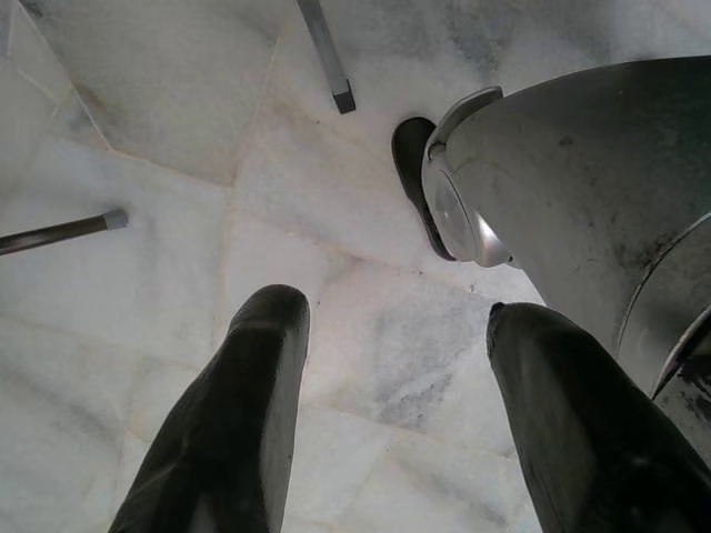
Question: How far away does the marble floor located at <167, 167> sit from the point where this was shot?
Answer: Around 604 millimetres.

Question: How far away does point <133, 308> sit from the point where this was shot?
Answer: Around 662 millimetres.

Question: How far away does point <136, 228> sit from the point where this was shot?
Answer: Around 629 millimetres.

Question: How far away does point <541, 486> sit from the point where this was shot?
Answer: Around 76 millimetres.

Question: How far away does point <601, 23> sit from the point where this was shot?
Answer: Around 542 millimetres.

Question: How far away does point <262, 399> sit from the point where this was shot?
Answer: Around 62 millimetres.

